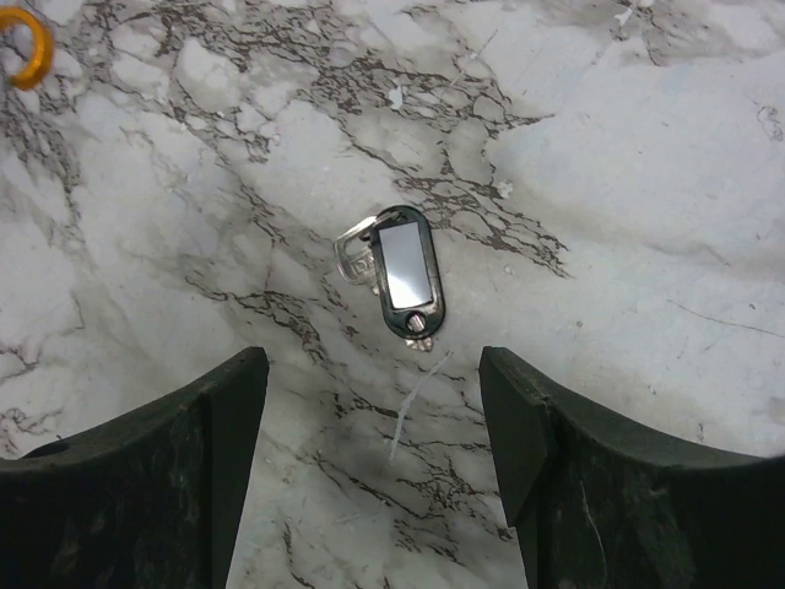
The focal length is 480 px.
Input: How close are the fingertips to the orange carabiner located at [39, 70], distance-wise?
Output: about 21.2 centimetres
